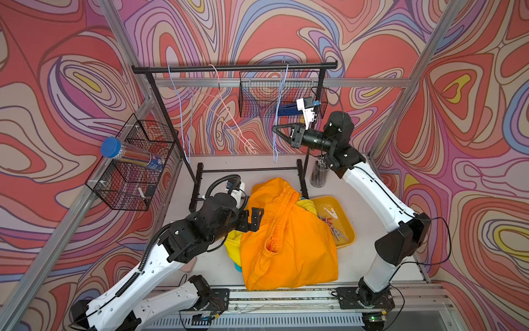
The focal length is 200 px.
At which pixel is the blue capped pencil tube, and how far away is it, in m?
(156, 162), 0.766 m
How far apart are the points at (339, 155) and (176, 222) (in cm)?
44.3
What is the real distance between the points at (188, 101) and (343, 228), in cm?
95.4
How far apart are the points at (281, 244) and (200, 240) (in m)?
0.353
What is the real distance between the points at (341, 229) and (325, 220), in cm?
8.2
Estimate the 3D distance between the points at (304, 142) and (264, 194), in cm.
32.8
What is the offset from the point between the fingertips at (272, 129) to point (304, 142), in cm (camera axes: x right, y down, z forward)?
9.6, 4.7, -3.3
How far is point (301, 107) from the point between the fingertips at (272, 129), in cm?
11.2
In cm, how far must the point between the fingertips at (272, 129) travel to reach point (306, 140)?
11.6
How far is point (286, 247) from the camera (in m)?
0.737
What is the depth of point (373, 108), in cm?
103.6
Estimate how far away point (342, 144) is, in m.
0.566
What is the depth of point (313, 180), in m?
1.054
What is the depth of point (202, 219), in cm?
46.5
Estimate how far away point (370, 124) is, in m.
1.112
